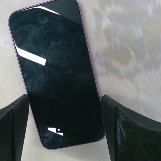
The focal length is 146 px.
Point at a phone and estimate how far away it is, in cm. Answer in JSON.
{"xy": [57, 73], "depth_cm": 14.9}
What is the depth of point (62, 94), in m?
0.152
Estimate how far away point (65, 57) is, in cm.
14.6
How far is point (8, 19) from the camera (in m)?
0.145
